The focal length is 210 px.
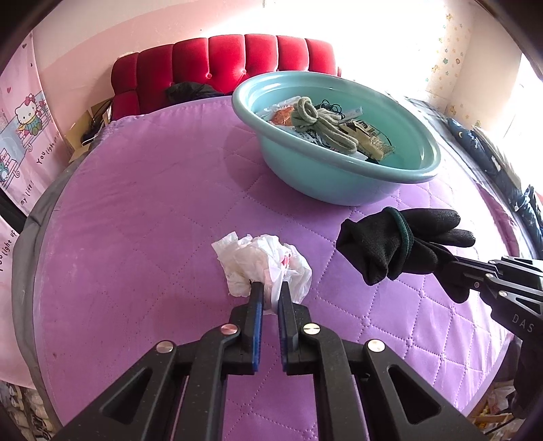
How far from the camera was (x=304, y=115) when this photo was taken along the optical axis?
0.183 metres

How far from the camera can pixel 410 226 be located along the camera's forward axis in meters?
0.142

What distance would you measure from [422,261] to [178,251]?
0.730ft

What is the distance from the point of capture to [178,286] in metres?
0.175

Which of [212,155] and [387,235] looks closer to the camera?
[387,235]

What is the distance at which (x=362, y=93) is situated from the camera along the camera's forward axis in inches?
10.55

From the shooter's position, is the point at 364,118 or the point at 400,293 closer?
the point at 400,293

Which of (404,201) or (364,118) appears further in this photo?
(364,118)

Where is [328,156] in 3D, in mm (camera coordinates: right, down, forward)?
(44, -57, 141)

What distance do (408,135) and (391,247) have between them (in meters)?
0.219

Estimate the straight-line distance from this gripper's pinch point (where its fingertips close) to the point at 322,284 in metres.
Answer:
0.079

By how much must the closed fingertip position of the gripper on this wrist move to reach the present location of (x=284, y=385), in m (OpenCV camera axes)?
(0.014, 0.089, 0.009)

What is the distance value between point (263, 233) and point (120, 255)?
157 mm

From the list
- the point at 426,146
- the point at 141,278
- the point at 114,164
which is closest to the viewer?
the point at 141,278

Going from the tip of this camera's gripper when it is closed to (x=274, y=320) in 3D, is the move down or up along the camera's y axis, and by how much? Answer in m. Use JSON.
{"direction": "down", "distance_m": 0.039}

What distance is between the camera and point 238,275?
0.445 feet

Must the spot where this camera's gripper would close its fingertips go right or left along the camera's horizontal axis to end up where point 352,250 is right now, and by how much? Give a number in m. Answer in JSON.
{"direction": "right", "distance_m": 0.067}

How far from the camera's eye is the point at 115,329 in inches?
5.64

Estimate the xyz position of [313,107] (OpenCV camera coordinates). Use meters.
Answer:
(0.047, -0.133, 0.186)

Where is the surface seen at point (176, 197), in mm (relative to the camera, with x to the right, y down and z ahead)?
(-107, -44, 227)

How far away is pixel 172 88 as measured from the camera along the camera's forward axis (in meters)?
0.734

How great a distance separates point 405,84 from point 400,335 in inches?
75.64

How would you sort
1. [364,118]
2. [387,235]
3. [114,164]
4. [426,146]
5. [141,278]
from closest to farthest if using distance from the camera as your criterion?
[387,235] → [141,278] → [426,146] → [114,164] → [364,118]

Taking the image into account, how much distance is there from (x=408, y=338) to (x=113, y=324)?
0.292m

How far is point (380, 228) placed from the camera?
143 millimetres

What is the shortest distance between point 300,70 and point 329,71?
184 millimetres

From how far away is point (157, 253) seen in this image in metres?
0.189
